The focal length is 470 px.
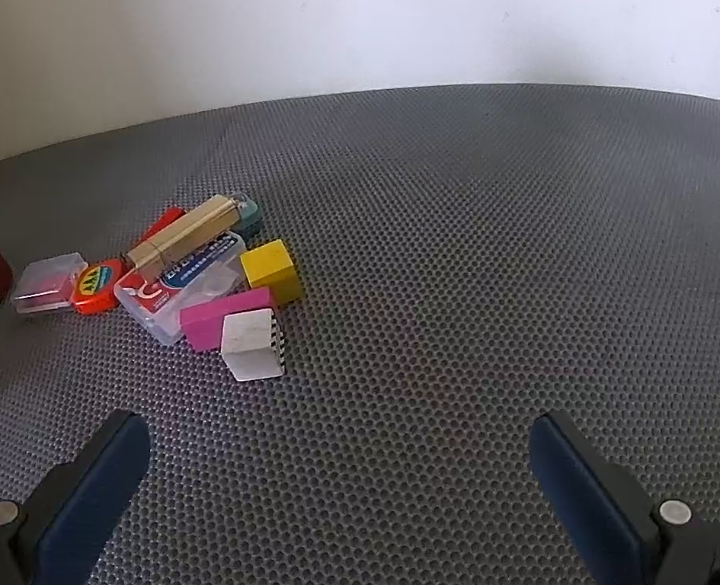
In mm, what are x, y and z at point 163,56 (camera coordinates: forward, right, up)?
(522, -257, 308)

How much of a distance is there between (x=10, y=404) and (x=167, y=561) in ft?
0.652

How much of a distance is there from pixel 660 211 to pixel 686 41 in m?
0.284

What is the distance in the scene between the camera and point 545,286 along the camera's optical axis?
299 mm

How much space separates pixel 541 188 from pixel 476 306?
13.9 cm

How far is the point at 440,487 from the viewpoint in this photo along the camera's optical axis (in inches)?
8.86

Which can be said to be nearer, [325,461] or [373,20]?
[325,461]

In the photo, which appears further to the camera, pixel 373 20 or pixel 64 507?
pixel 373 20

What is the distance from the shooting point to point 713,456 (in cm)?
19.8

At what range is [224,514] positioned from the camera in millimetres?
227

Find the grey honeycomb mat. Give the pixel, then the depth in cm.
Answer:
(498,281), 30.8 cm

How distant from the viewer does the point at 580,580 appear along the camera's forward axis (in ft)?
0.578

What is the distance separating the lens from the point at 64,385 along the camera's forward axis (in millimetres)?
301

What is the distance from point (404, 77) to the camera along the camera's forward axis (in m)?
0.516

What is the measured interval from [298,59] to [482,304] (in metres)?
0.391

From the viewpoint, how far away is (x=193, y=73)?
539 millimetres

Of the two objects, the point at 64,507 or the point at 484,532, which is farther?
the point at 484,532

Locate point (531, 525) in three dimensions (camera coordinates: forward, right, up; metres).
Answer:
(0.201, 0.085, -0.116)
